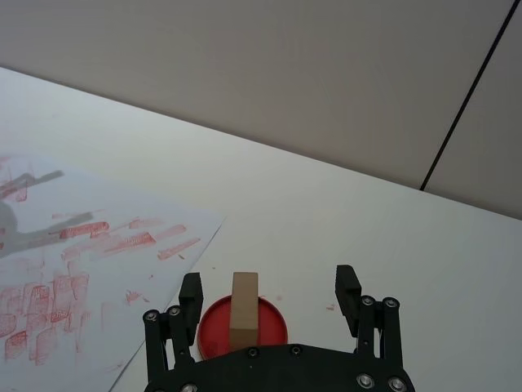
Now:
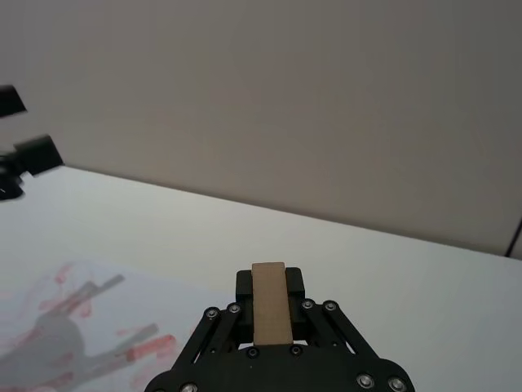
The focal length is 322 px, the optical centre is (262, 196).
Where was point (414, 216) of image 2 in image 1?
[346, 147]
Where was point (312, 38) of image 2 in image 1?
out of view
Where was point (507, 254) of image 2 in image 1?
[422, 188]
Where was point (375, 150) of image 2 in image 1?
[318, 80]
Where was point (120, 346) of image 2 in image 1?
[54, 227]
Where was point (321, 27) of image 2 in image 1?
out of view
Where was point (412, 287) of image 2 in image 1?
[331, 204]
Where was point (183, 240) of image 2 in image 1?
[127, 147]
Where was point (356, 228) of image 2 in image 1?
[293, 154]
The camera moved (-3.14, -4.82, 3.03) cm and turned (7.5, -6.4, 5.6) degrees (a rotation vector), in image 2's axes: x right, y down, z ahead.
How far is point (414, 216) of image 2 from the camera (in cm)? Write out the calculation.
In image 1: (346, 147)
Lens distortion: small
Without the rotation = (346, 147) rotated by (-7.5, 6.4, -5.6) degrees = (381, 179)
Parallax in y = 179 - 216 = -37 px
Pixels from centre = 179 - 196 = -17 px
Depth = (focal length * move down - pixels from centre * move ahead) / parallax = (322 * (-4.82) - (-17) * 3.03) / (-37) = (-1552.04 - (-51.51)) / (-37) = -1500.53 / (-37) = 40.6 cm
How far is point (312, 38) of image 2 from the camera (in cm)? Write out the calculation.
In image 1: out of view, so can't triangulate
Depth by eye ~ 36.1 cm
